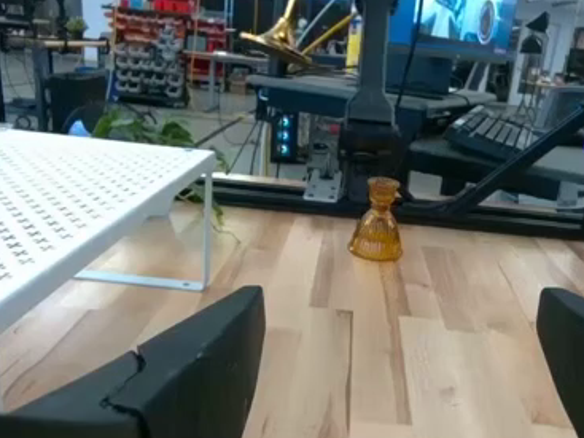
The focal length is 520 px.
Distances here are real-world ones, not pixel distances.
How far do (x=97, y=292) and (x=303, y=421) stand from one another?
25.6 centimetres

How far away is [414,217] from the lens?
0.759m

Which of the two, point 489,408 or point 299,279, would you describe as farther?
point 299,279

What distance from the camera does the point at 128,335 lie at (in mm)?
459

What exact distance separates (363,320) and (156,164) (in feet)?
0.768

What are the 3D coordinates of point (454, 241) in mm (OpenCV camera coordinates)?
(220, 30, 677)

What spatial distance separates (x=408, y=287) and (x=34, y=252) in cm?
38.8

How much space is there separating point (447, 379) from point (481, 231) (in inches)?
14.45

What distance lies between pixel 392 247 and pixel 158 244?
0.278 meters

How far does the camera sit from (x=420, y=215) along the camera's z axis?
0.757m

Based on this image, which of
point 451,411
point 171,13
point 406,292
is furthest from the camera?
point 171,13

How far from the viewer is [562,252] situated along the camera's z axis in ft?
2.167

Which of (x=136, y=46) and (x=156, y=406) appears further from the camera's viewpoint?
(x=136, y=46)

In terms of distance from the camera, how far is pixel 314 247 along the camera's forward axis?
63.3 cm

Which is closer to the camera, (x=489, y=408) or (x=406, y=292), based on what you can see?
(x=489, y=408)

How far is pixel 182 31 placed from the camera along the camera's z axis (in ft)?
11.526

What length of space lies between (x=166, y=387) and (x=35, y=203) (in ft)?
1.009

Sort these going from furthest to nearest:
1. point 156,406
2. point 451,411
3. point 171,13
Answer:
1. point 171,13
2. point 451,411
3. point 156,406

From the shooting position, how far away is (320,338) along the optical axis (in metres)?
0.463

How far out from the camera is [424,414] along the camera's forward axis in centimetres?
37.6

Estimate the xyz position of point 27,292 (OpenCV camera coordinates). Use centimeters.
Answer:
(-11.3, 3.2, 23.8)

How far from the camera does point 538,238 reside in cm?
70.8

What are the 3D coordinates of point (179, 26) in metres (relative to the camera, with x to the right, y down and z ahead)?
(-0.730, -1.268, 3.502)
